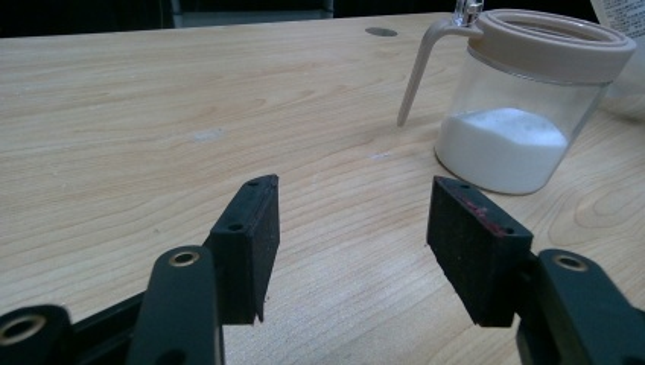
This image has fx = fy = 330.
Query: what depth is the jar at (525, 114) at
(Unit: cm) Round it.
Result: 18
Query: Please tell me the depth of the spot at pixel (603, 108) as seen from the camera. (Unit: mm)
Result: 335
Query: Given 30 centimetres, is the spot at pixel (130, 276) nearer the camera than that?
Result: Yes.
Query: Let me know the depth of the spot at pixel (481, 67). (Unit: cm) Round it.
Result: 19
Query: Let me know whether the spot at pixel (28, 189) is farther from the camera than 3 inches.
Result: Yes.
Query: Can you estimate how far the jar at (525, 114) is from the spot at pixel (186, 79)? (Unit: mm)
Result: 279
